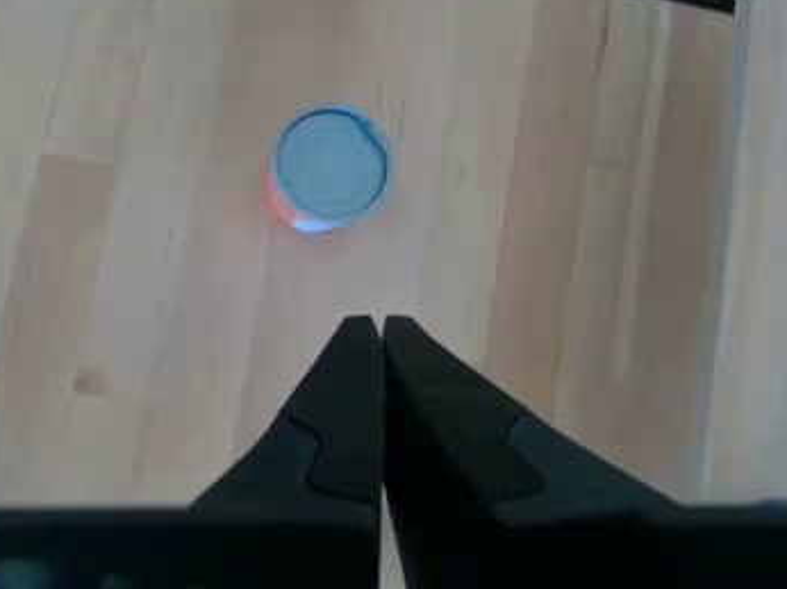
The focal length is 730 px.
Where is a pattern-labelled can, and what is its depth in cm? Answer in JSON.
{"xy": [328, 178], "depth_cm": 39.4}
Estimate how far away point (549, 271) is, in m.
0.457
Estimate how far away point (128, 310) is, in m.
0.424
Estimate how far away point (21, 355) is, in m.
0.415
